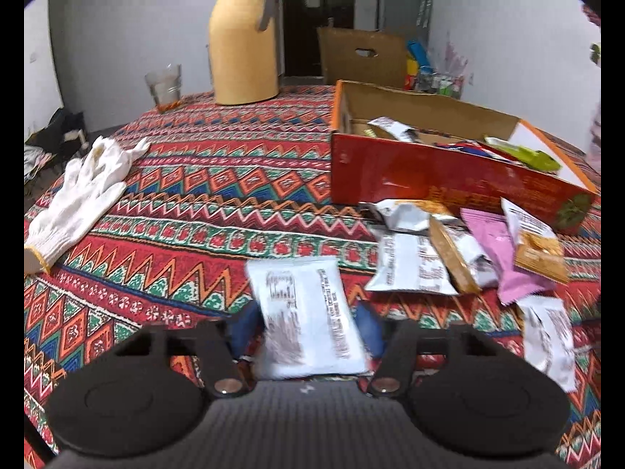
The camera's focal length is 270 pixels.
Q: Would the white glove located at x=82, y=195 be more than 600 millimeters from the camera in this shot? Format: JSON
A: {"result": false}
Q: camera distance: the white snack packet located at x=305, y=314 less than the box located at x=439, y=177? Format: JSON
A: {"result": true}
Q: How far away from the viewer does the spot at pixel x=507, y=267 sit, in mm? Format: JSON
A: {"result_mm": 159}
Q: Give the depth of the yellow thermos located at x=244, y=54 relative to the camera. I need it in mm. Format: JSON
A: {"result_mm": 419}
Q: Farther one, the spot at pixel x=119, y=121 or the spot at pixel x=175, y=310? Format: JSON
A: {"result": "spot at pixel x=119, y=121"}
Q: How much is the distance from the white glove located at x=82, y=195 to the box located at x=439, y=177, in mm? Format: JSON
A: {"result_mm": 398}
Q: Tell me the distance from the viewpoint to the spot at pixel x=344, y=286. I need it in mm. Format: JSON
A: {"result_mm": 181}
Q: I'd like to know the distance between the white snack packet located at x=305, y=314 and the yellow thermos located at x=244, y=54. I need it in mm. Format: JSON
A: {"result_mm": 499}
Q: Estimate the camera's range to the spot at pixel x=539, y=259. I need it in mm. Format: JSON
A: {"result_mm": 147}
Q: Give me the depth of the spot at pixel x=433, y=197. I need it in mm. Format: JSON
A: {"result_mm": 221}
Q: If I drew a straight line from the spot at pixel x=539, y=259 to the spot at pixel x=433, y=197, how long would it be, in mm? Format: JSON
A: {"result_mm": 110}
